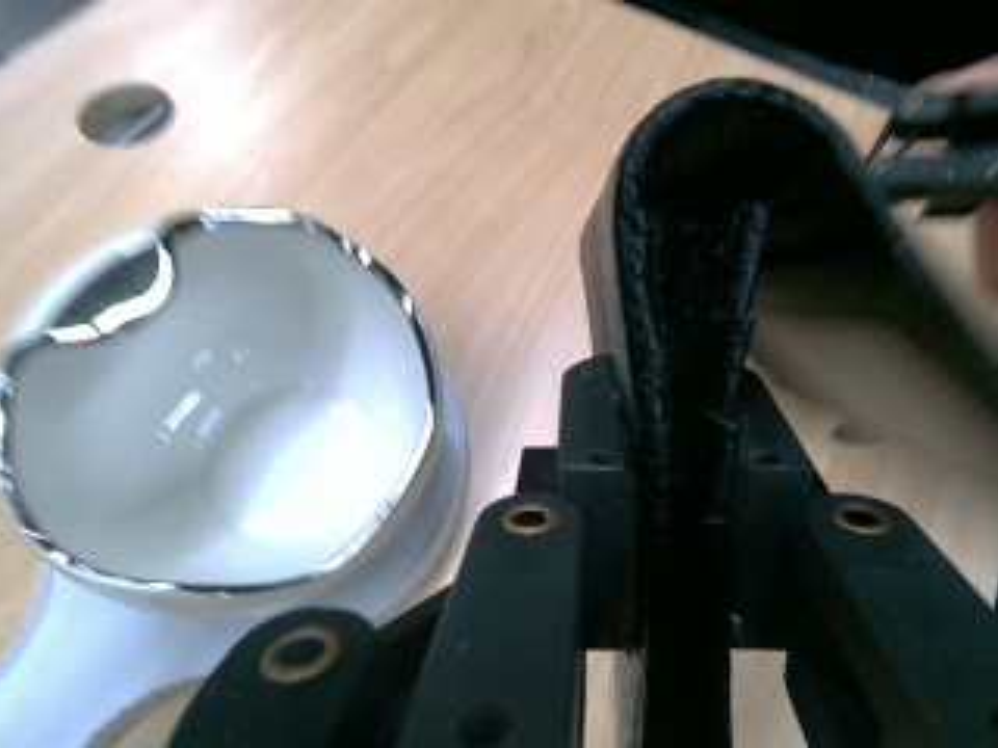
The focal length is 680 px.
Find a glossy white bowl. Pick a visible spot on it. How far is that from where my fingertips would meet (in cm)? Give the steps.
Where the fingertips would meet: at (648, 413), depth ≈ 11.2 cm
Glossy white bowl: at (226, 434), depth ≈ 27.7 cm
Forward = object depth - fingertip depth = 27.7 - 11.2 = 16.5 cm
Right of the fingertips ≈ -15.8 cm
Down from the fingertips ≈ 1.9 cm
Straight-line distance = √(forward² + right² + down²) = √(16.5² + (-15.8)² + 1.9²) = 22.9 cm
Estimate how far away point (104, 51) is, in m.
0.397
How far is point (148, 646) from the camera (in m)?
0.246
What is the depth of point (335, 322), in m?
0.272
